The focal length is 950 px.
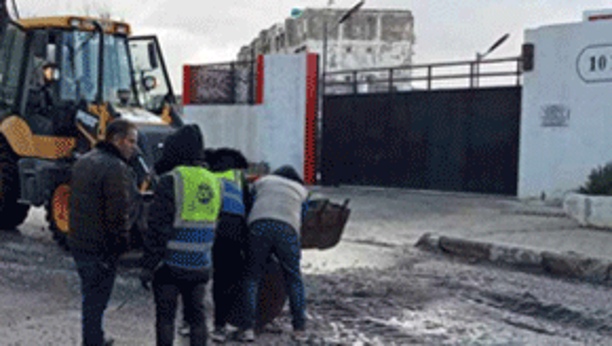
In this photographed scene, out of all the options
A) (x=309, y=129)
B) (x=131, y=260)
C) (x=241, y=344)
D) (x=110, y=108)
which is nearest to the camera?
(x=241, y=344)

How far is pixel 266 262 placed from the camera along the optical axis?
7.37 metres

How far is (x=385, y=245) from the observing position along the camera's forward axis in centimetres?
1257

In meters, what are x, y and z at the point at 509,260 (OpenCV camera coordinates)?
(2.42, 1.05, 11.67)

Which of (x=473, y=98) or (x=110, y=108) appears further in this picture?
(x=473, y=98)

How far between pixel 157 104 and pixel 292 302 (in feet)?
16.7

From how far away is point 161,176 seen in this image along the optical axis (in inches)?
240

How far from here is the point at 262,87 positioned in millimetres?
21402

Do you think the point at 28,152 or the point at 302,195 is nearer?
the point at 302,195

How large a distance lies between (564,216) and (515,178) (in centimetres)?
309

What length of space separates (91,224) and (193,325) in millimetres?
905

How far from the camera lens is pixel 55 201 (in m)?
10.8

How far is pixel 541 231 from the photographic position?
44.7 ft

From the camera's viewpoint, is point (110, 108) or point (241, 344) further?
point (110, 108)

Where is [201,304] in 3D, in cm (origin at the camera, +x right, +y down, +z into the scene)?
(-66, 84, 601)

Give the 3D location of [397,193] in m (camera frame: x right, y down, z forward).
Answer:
(1.83, 0.41, 19.59)

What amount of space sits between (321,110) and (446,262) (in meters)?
10.3

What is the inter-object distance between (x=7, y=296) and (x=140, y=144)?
268cm

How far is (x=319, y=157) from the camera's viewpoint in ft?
70.6

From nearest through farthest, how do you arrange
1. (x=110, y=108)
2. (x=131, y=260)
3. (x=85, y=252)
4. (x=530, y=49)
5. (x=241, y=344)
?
(x=85, y=252) → (x=241, y=344) → (x=131, y=260) → (x=110, y=108) → (x=530, y=49)

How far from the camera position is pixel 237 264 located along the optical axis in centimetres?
717

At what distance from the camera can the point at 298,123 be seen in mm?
21401

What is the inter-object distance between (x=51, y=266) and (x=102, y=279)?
402 centimetres
